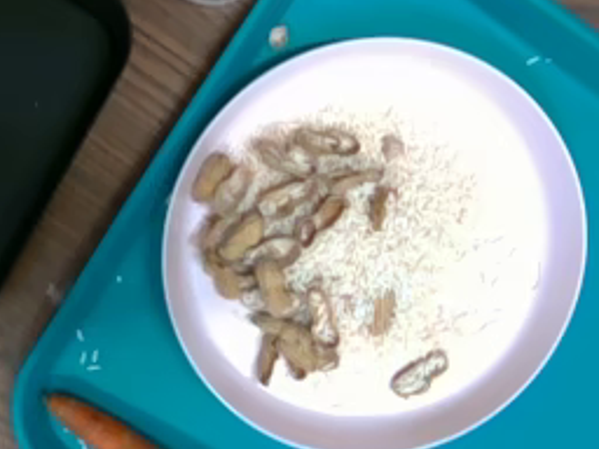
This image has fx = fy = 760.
(1) Compute the depth of the point at (263, 319) in camera coordinates. Reply in plain English.
Solution: Depth: 347 mm.
(2) What's the camera's distance to the point at (370, 136)? Reply in plain English.
Solution: Roughly 353 mm.
(3) Please tell me the depth of the point at (551, 160) as seen from the camera. Reply in plain English.
Solution: Its depth is about 361 mm.
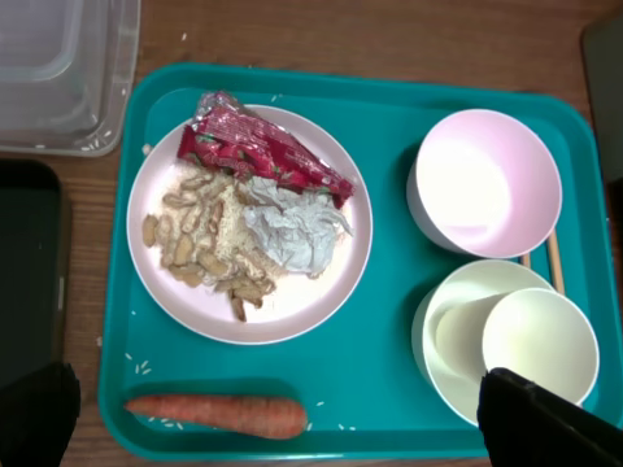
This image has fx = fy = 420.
(4) Compute the depth of the point at (419, 142) in camera coordinates. Reply in plain English.
Solution: Depth: 382 mm.
(5) What's the camera's distance to the point at (75, 322)? Reply in plain English.
Solution: Roughly 300 mm.
(6) Please tell me the depth of the point at (441, 330) as seen from the camera. Reply in plain English.
Solution: Its depth is about 321 mm.
